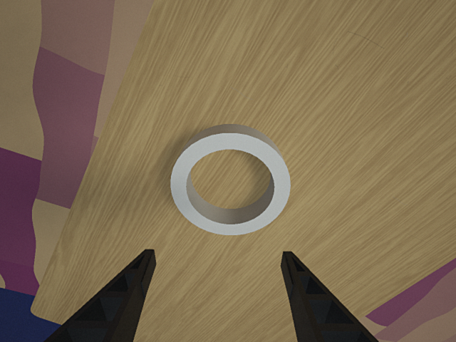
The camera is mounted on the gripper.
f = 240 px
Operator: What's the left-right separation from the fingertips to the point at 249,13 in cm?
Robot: 2.0 to the right
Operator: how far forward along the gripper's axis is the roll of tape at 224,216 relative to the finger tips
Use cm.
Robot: 9.6
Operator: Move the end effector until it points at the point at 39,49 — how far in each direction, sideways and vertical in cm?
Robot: 13.7 to the left / 9.9 up
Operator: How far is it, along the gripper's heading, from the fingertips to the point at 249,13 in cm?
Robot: 10.5
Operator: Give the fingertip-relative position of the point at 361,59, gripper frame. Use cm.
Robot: 10.5 to the right / 9.2 up / 10.3 forward
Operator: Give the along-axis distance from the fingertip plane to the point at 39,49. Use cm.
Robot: 11.1
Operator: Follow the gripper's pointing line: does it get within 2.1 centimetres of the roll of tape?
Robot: no
